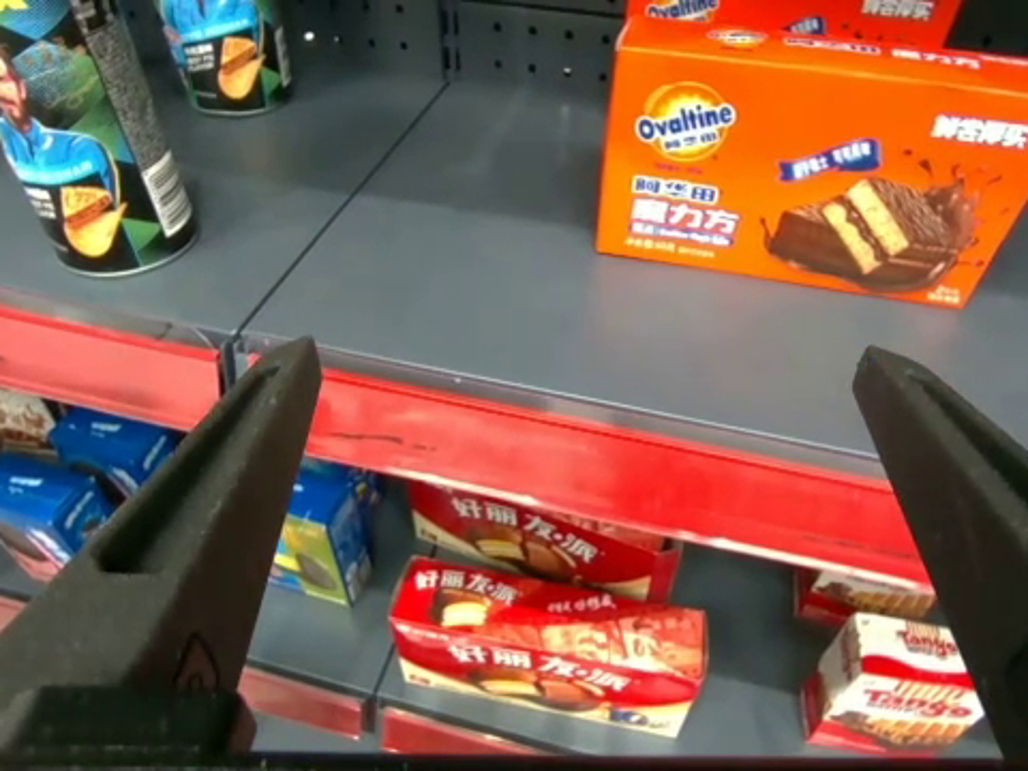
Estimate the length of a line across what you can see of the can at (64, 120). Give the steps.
Actual size ≈ 6.3 cm
Edge pixels: (5, 152), (145, 78)
Apparent size = √((145 - 5)² + (152 - 78)²) = 158 px
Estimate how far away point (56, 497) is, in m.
0.55
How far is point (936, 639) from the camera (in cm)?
50.0
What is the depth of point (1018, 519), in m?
0.09
